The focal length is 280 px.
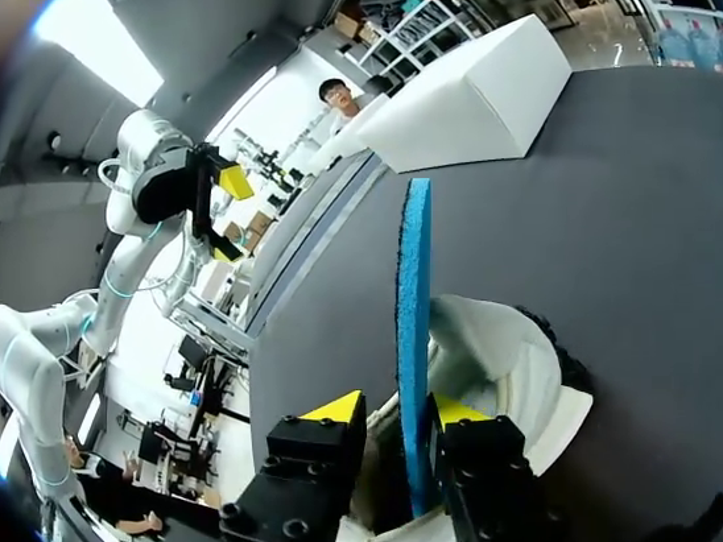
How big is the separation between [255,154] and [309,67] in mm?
3825

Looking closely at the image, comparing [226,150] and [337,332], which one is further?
[226,150]

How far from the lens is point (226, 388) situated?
407.6 cm

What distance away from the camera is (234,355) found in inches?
74.33

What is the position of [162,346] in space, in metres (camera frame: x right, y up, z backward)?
(-3.809, -1.293, -4.113)

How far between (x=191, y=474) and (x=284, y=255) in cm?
410.8

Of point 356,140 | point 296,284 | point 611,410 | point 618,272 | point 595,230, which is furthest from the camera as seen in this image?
point 356,140

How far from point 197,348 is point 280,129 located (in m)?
3.602

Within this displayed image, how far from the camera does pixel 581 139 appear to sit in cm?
23.4

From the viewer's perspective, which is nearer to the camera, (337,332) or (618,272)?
(618,272)

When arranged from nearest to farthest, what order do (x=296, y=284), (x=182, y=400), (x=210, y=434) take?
(x=296, y=284) → (x=210, y=434) → (x=182, y=400)

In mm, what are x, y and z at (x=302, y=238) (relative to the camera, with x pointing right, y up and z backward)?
(-245, 138, -1131)

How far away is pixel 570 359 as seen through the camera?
14.4 cm

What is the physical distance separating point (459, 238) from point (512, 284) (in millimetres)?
114

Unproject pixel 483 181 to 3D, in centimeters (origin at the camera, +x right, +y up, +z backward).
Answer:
(16.7, 13.0, -34.9)

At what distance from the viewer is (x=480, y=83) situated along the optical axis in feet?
0.830

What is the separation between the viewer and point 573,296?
0.551ft

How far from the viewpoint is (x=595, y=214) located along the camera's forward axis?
7.13 inches

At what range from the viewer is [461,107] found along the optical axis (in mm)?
300

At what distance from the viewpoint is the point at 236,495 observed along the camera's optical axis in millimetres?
2055

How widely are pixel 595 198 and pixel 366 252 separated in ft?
1.291

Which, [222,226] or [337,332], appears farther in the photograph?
[222,226]

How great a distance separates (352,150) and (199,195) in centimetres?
124.2
